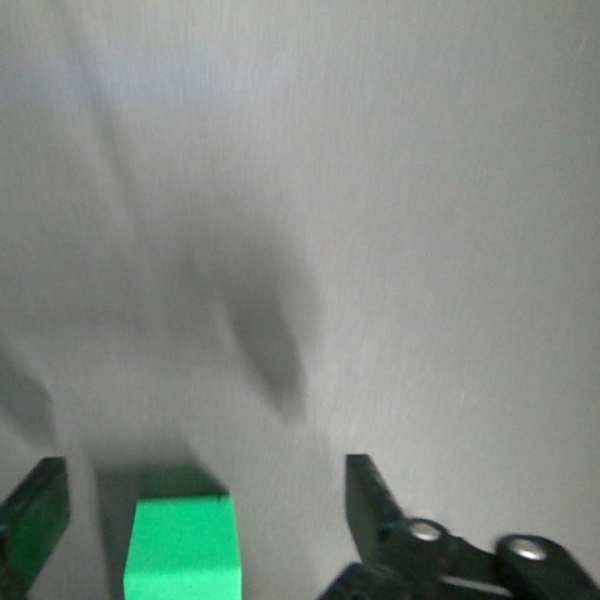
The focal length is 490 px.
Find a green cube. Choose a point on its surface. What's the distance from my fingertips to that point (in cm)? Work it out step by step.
Where the fingertips would meet: pixel (208, 488), depth ~ 16.4 cm
Green cube: pixel (181, 550), depth ~ 15.0 cm
Ahead = object depth - fingertip depth = 15.0 - 16.4 = -1.4 cm
Right of the fingertips ~ -0.7 cm
Down from the fingertips ~ 1.4 cm
Total distance = sqrt(ahead**2 + right**2 + down**2) = sqrt((-1.4)**2 + (-0.7)**2 + 1.4**2) = 2.1 cm
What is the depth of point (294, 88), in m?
0.142
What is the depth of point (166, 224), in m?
0.149
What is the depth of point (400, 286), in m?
0.163
